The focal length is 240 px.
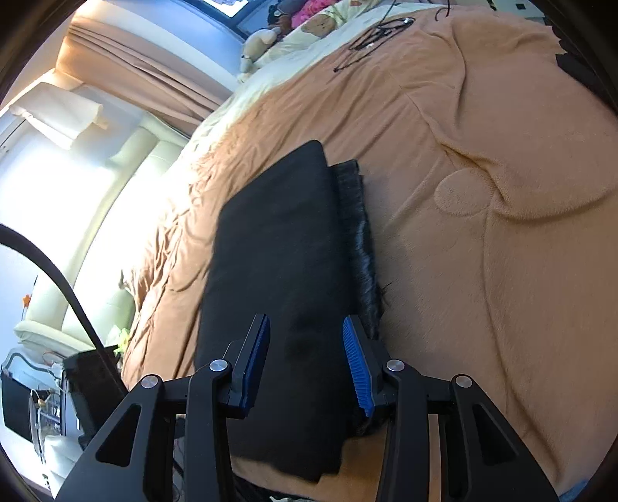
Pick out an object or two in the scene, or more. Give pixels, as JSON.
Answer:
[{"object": "thin black cable", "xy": [379, 30]}, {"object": "folded black garment", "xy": [278, 239]}, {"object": "pale sofa", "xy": [128, 192]}]

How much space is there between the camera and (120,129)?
1.016 metres

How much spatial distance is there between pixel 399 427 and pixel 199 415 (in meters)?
0.055

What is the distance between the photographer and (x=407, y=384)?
0.216 feet

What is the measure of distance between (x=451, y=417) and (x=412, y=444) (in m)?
0.024

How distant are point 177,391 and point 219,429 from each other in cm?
2.6

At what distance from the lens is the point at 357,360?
87 millimetres

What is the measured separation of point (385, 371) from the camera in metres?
0.073

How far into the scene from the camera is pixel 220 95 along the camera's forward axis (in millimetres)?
1263

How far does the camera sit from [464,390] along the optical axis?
58 millimetres

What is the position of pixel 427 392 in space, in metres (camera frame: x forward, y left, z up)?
(0.065, -0.041, -0.046)

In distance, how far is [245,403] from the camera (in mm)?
64

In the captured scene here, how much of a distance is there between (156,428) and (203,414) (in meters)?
0.017

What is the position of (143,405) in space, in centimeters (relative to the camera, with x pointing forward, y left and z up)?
(5.0, 5.0, -4.5)

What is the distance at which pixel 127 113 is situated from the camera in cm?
106.3
